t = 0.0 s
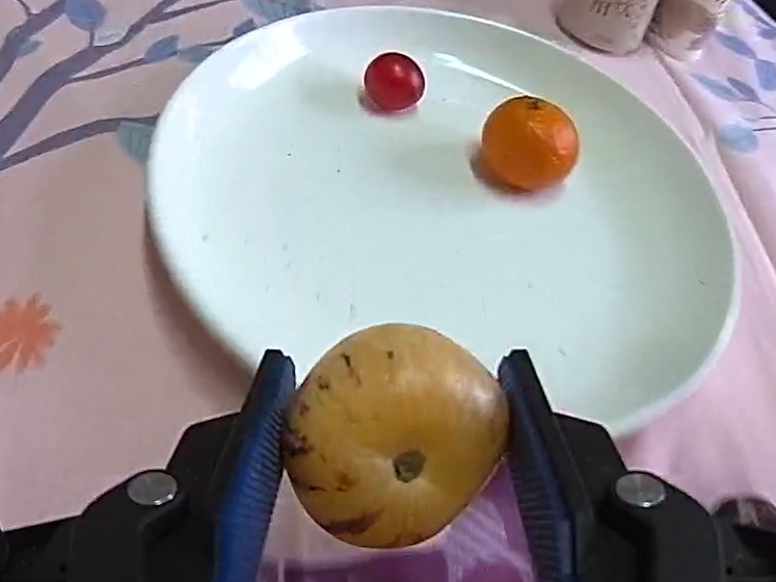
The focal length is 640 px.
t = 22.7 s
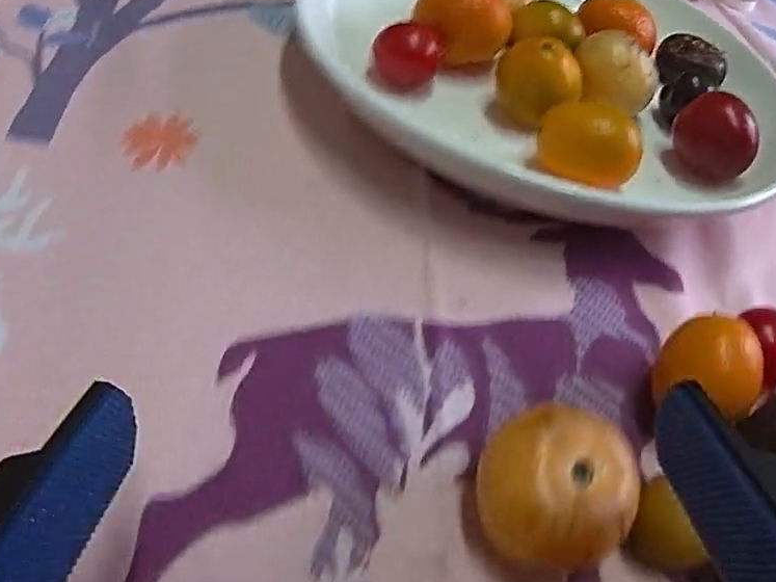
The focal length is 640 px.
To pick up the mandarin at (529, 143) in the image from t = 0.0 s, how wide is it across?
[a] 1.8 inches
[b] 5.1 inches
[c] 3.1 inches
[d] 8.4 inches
a
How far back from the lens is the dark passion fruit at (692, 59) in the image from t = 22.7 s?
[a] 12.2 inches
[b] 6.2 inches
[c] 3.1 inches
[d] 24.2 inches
a
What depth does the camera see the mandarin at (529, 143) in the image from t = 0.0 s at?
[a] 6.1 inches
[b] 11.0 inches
b
